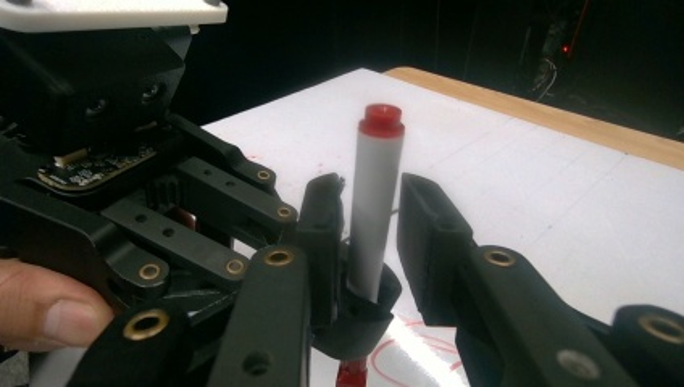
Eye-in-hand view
Input: Which is farther away in this picture, point x=455, y=284 or point x=594, y=300?
Output: point x=594, y=300
Input: The red marker near x=375, y=200 closer than 50mm to the lens?
Output: no
Input: What is the distance between the camera and point x=171, y=63 (millimeters)?
Output: 110mm
Input: Identify the one closer to the camera: point x=575, y=86 or point x=83, y=313.
Output: point x=83, y=313
